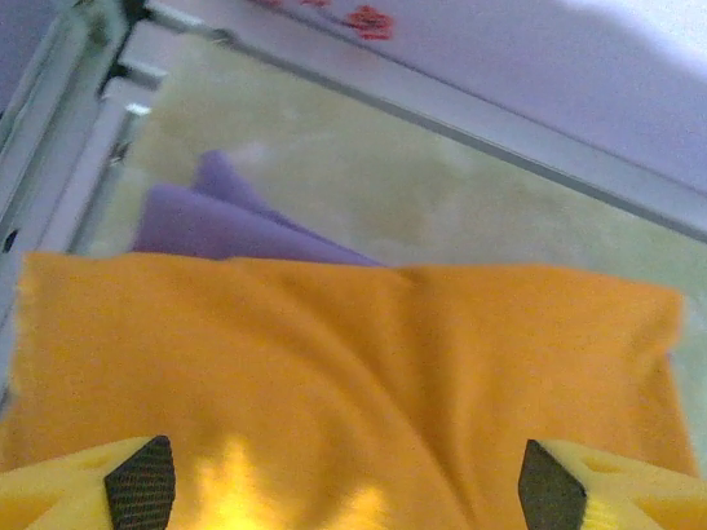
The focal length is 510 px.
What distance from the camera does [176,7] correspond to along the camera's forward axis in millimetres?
219

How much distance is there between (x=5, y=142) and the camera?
0.218m

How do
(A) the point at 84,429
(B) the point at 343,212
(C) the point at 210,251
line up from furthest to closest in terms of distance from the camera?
1. (B) the point at 343,212
2. (C) the point at 210,251
3. (A) the point at 84,429

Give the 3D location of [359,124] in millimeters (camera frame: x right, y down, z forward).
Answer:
(3, -60, 218)

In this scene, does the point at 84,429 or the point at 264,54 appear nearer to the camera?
the point at 84,429

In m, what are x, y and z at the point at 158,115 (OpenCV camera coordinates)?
(-0.076, -0.058, 0.197)

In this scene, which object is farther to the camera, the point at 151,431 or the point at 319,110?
the point at 319,110

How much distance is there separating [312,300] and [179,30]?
0.476 ft

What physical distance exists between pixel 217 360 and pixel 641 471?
0.095 meters

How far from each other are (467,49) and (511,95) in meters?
0.033

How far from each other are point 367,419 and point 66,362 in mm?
76

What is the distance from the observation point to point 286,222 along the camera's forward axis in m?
0.194

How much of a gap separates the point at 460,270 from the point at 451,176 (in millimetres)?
69

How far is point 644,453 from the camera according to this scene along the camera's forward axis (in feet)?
0.556

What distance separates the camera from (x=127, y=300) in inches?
5.08

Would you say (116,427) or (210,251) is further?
(210,251)

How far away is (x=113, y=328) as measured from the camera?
125 mm

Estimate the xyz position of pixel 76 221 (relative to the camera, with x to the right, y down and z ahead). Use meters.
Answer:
(-0.106, -0.017, 0.191)

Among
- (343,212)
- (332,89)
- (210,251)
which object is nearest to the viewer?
(210,251)

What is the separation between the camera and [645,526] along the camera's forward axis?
2.48 inches

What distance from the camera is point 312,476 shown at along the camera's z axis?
0.407 ft

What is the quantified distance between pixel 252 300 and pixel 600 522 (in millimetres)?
101

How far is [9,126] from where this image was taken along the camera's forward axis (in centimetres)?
21.9
